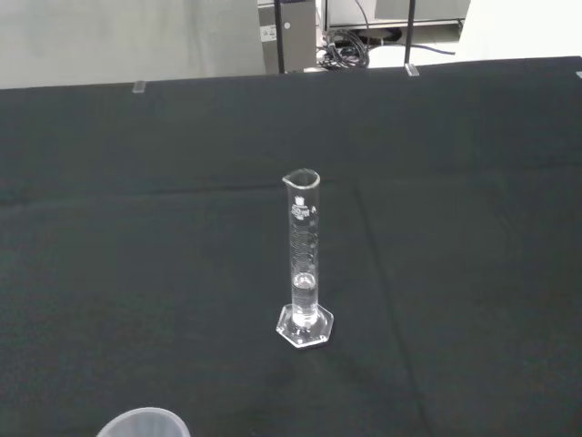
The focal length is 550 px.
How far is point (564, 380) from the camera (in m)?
0.541
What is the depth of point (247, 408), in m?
0.524
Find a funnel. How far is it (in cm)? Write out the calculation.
Location: (141, 423)
Opposite edges: (109, 421), (184, 421)
Size in the image = 184 - 109 = 75 px
True size ≈ 5.0 cm
Depth = focal length × true size / size in the image = 550 × 5.0 / 75 = 36.7 cm
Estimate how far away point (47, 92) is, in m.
0.996
